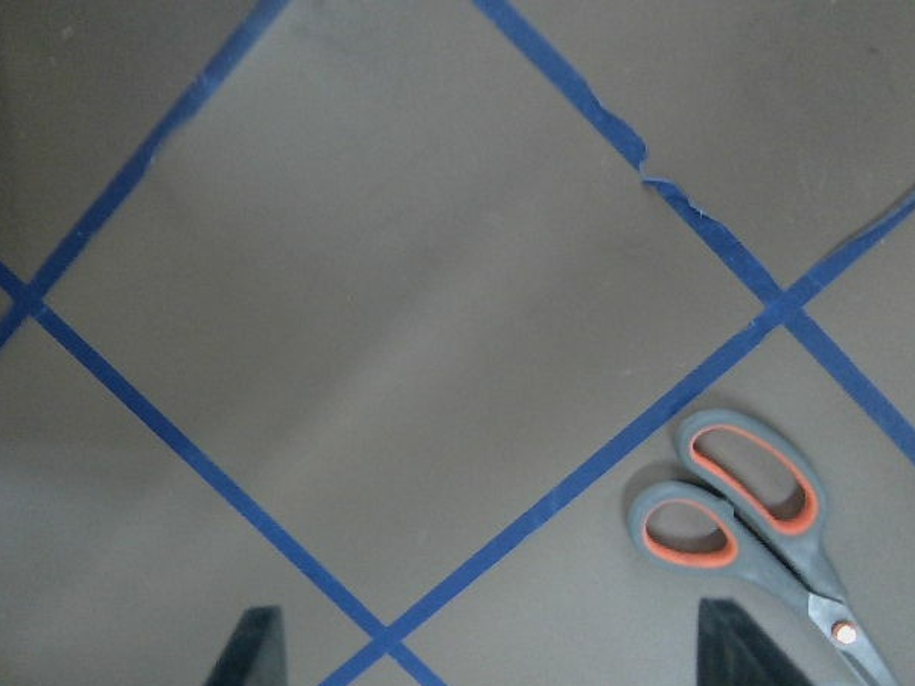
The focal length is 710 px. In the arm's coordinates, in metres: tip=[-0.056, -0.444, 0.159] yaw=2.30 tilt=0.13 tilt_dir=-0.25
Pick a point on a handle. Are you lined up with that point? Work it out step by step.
Handle: pixel (793, 536)
Going straight down, the gripper lands at: (501, 432)
Gap right in the picture ~ 0.125 m
Gap up in the picture ~ -0.042 m
Picture right, in the arm's axes = (cos(yaw), sin(yaw)) = (cos(2.30), sin(2.30)) = (-0.666, 0.746)
Picture up, in the arm's axes = (-sin(yaw), cos(yaw)) = (-0.746, -0.666)
Move = gap right * picture right + gap up * picture up = 0.125 * (-0.666, 0.746) + (-0.042) * (-0.746, -0.666) = (-0.052, 0.121) m
New position = tip + move = (-0.056, -0.444) + (-0.052, 0.121) = (-0.108, -0.323) m
Length of the move = sqrt((-0.052)**2 + 0.121**2) = 0.132 m
Lined up (within 0.02 m)? 0.132 >= 0.02, so no
